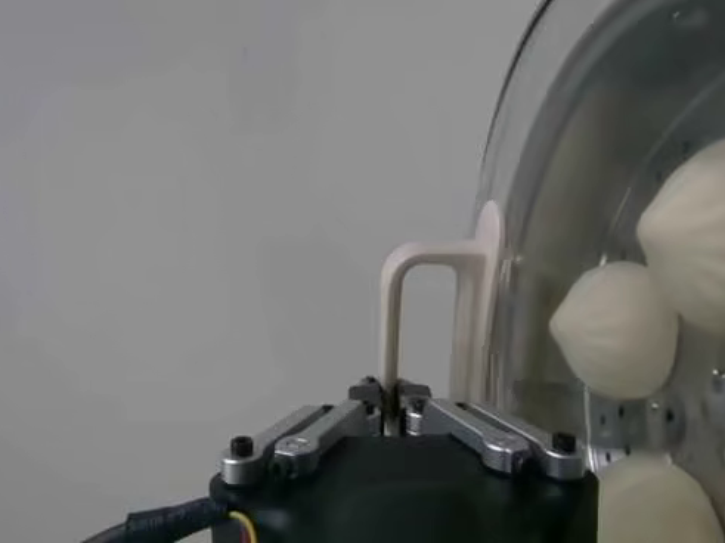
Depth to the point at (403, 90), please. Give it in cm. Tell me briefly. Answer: The range from the camera to the point at (403, 90) is 50.2 cm.
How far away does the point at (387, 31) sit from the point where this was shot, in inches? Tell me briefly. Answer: The point at (387, 31) is at a depth of 19.2 in.
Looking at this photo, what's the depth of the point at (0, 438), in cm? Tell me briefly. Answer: In this image, the depth of the point at (0, 438) is roughly 59.7 cm.
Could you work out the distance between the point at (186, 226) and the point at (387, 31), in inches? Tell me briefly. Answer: Straight-line distance, the point at (186, 226) to the point at (387, 31): 11.6 in.
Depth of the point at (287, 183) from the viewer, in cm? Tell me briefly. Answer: Measured from the camera, the point at (287, 183) is 51.8 cm away.
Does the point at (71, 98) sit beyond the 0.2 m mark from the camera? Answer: yes
